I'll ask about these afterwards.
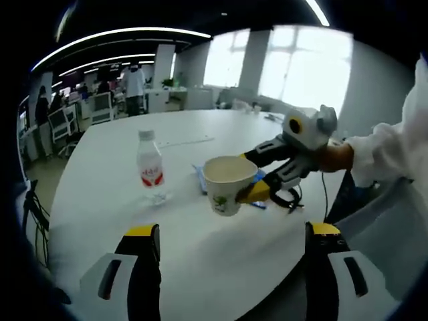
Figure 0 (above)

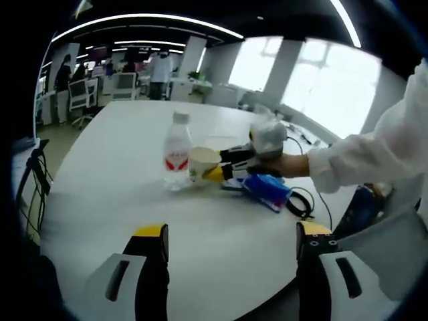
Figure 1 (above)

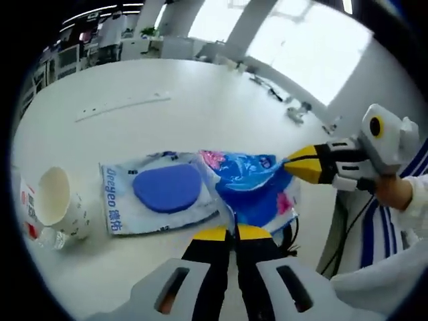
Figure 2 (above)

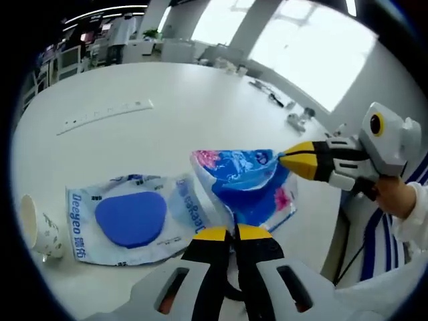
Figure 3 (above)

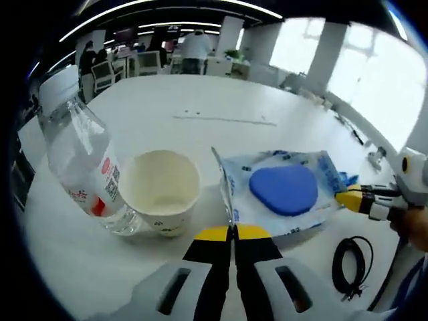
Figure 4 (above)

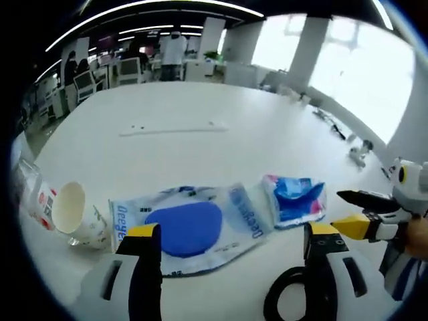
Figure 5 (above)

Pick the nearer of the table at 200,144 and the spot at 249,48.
The table at 200,144
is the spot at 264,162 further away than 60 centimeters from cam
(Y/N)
N
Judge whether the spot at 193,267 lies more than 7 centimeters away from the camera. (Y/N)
Y
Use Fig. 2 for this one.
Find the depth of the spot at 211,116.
37.8 centimeters
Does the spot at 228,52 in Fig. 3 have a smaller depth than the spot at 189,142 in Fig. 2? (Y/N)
N
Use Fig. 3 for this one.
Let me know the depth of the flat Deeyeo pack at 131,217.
14.4 centimeters
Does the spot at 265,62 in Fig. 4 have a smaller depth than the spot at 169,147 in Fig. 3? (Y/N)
N
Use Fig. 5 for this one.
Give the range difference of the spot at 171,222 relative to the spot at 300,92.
-178.9 centimeters
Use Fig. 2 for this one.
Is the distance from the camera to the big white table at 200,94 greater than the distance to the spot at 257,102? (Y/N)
N
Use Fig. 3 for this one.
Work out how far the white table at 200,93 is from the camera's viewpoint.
48.1 centimeters
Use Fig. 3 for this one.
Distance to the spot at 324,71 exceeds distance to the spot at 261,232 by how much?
129.4 centimeters
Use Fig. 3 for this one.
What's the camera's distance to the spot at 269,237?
8.3 centimeters
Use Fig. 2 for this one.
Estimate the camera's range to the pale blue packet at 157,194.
17.6 centimeters
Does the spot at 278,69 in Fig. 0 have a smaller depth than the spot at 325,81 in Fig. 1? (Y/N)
N
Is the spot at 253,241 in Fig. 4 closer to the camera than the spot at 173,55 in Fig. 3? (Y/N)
Y
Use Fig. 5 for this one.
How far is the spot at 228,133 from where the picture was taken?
37.6 centimeters
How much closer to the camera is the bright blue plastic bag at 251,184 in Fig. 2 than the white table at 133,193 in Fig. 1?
12.7 centimeters
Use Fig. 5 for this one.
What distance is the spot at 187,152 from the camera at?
28.8 centimeters
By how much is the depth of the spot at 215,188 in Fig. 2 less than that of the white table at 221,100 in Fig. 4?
34.7 centimeters
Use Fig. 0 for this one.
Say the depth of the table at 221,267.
20.5 centimeters
